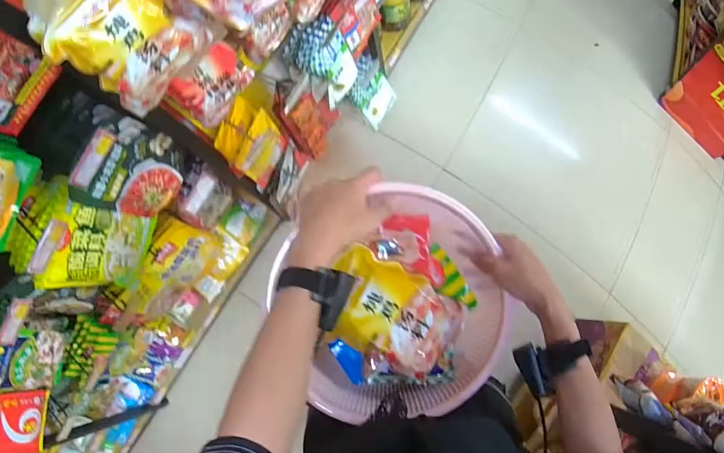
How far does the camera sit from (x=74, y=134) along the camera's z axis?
24.74 inches

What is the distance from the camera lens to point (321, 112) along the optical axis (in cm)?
131.5

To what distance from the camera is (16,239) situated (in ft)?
1.892

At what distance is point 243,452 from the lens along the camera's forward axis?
1.063 ft

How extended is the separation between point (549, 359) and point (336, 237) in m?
0.300

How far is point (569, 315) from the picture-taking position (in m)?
0.454

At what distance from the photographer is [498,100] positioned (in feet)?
4.958

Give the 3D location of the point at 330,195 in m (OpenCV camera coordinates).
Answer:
(-0.036, -0.036, 0.484)

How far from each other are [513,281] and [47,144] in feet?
2.625

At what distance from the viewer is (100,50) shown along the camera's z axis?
1.220 ft

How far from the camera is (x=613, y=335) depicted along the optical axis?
3.386 ft

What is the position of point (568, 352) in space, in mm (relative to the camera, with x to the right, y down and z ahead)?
(258, 136, 451)

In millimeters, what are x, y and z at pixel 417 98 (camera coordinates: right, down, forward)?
(224, -472, 1521)

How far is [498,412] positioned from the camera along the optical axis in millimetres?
540
